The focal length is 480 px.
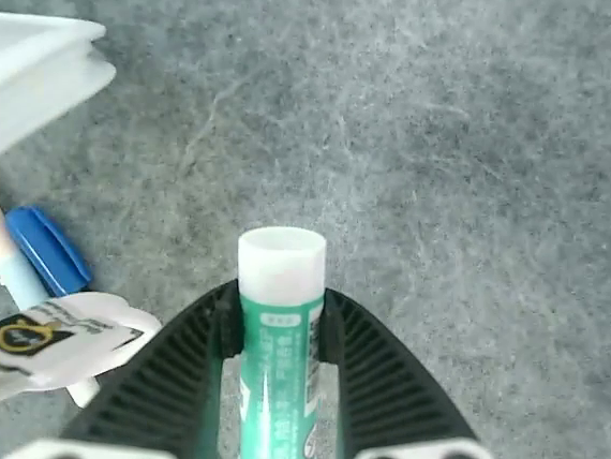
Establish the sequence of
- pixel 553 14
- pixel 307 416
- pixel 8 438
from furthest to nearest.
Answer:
pixel 8 438
pixel 553 14
pixel 307 416

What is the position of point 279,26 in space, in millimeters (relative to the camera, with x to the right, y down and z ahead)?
(-10, -80, 191)

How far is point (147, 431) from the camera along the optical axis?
8.2cm

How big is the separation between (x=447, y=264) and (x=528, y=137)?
61mm

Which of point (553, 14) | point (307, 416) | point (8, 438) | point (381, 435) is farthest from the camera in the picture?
point (8, 438)

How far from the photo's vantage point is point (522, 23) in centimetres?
18.8

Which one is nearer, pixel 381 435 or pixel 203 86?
pixel 381 435

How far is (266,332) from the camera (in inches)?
4.57

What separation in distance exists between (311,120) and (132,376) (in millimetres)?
131

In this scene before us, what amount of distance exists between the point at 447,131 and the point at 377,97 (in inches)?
1.24

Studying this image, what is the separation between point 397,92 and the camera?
0.193 metres

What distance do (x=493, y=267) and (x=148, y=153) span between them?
0.151m

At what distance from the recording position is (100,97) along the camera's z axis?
0.197 meters

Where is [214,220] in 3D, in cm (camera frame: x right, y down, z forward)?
(-3.8, -0.4, 20.2)

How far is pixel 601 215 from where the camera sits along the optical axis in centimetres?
19.8

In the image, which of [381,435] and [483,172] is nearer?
[381,435]

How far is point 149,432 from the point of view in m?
0.082

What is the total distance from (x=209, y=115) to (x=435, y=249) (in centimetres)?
10.9

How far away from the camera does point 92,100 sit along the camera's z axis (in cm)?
19.7

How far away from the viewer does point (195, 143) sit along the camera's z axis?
19.8 centimetres

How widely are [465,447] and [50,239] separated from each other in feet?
0.591

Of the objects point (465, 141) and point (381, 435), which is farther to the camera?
point (465, 141)

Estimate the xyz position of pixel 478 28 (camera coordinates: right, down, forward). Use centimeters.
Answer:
(6.8, -7.9, 18.9)
